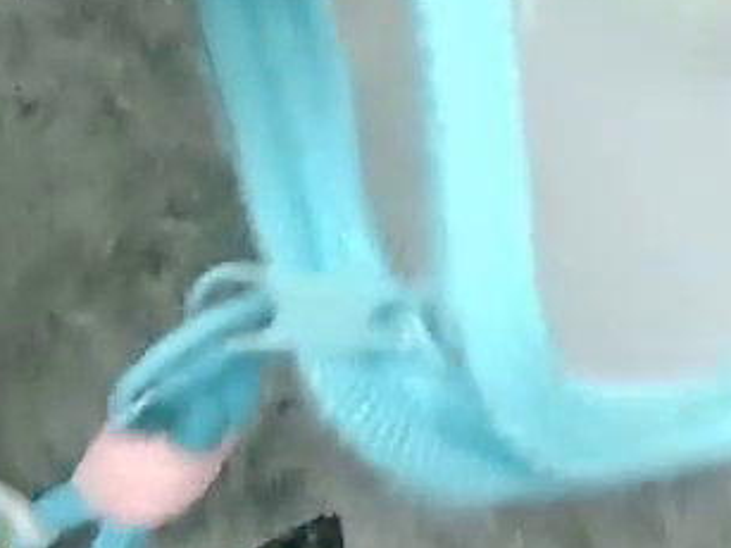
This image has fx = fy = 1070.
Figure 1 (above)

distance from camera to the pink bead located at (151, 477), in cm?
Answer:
17.0 centimetres.
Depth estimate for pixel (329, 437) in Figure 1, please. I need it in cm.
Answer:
20.6 centimetres.
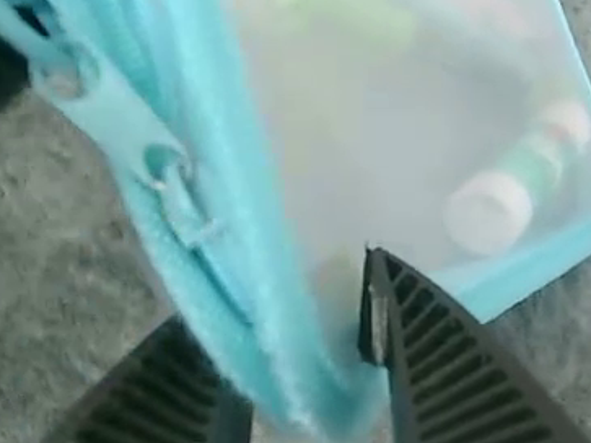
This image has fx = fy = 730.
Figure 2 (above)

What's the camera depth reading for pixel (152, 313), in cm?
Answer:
22.8 centimetres.
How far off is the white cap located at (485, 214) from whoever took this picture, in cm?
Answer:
23.0 centimetres.
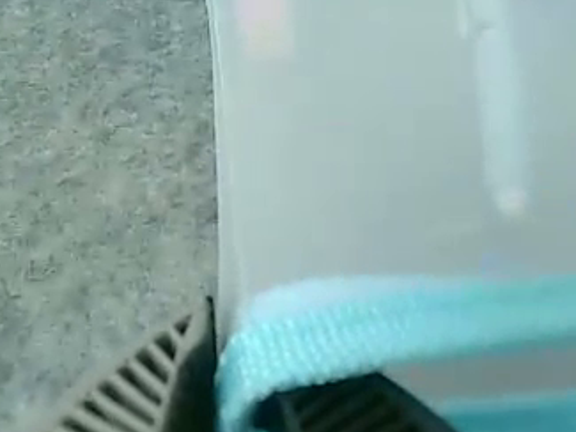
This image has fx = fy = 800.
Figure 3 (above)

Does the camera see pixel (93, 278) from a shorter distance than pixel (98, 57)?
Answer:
Yes.
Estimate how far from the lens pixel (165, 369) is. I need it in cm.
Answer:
10.6 centimetres.
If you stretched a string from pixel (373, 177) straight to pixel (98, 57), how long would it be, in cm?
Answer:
10.0 centimetres.
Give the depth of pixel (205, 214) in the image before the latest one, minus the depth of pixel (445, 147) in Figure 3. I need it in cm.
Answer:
-9.9 centimetres.
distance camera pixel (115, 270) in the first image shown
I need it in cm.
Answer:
20.0 centimetres.
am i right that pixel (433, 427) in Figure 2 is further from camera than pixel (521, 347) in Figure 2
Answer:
No.
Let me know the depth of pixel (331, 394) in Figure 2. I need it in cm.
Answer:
12.0 centimetres.
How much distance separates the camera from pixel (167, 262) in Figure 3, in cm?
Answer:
21.7 centimetres.
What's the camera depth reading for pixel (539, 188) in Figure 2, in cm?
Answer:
23.6 centimetres.
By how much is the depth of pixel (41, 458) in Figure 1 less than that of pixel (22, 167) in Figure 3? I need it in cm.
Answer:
4.3 centimetres.
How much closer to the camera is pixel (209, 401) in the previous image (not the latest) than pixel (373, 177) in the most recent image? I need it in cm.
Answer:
10.3 centimetres.
